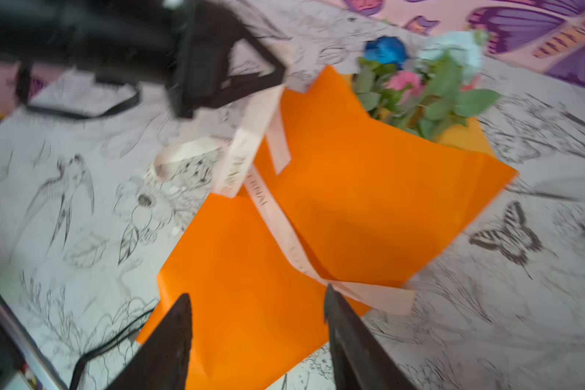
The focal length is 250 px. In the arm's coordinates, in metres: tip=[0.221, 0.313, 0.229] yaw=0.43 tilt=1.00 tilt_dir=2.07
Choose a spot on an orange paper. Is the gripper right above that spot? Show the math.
Orange paper: at (378, 193)
Spot straight below the gripper: (272, 317)
Gap right in the picture ≈ 0.136 m
Gap up in the picture ≈ 0.124 m
Picture right, in the arm's axes = (cos(yaw), sin(yaw)) = (cos(0.43), sin(0.43)) = (0.909, 0.417)
Picture up, in the arm's axes = (-sin(yaw), cos(yaw)) = (-0.417, 0.909)
Move = gap right * picture right + gap up * picture up = 0.136 * (0.909, 0.417) + 0.124 * (-0.417, 0.909) = (0.072, 0.169) m
Target = tip + move = (0.221, 0.313) + (0.072, 0.169) = (0.293, 0.482) m
Length of the move = sqrt(0.072^2 + 0.169^2) = 0.184 m
Lined up (within 0.02 m)? 0.184 >= 0.02, so no
